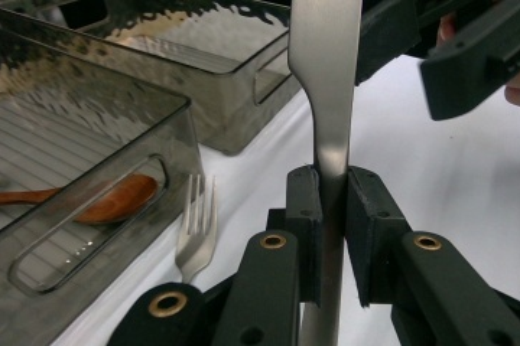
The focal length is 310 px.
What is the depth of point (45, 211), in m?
0.130
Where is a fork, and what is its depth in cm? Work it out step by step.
Pixel: (195, 231)
Edge pixels: (181, 227), (215, 230)
Size in the image = sqrt((215 - 181)**2 + (230 - 227)**2) = 34 px
Actual size ~ 2.3 cm
Distance = focal length * actual size / size in the image = 310 * 2.3 / 34 = 21.0 cm
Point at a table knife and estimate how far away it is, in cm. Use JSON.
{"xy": [325, 108], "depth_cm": 9.6}
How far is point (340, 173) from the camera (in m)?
0.101
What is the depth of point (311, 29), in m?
0.088
